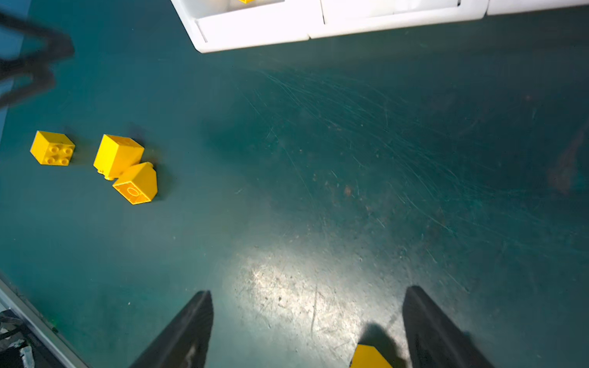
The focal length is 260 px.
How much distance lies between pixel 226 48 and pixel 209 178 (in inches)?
4.85

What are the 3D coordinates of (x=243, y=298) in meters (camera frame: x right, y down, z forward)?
(-0.049, 0.100, 0.256)

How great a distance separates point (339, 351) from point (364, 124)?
0.172 meters

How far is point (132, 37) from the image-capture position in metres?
0.340

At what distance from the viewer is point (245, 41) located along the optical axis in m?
0.230

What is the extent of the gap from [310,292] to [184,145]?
0.199 m

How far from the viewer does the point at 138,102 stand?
32.8 cm

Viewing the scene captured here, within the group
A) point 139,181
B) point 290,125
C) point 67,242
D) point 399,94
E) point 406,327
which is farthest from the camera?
point 67,242

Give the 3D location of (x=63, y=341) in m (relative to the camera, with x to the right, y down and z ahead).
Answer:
(-0.315, 0.199, 0.371)

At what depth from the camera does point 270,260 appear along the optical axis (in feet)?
0.804

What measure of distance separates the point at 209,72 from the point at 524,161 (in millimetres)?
290

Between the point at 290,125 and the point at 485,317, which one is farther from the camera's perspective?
the point at 290,125

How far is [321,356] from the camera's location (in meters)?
0.224

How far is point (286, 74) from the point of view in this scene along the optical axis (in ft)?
0.802

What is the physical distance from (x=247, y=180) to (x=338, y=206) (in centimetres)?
9.4

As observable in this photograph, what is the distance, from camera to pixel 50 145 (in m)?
0.354

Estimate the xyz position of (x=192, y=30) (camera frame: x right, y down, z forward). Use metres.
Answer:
(-0.097, -0.136, 0.239)

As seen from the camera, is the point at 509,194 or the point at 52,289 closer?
the point at 509,194

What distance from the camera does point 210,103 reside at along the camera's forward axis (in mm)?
281

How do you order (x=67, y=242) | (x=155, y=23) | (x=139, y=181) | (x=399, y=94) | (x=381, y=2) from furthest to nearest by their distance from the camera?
(x=67, y=242)
(x=155, y=23)
(x=139, y=181)
(x=399, y=94)
(x=381, y=2)

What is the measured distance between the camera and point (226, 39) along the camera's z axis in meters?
0.235

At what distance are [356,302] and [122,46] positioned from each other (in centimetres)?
41.4

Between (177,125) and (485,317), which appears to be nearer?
(485,317)
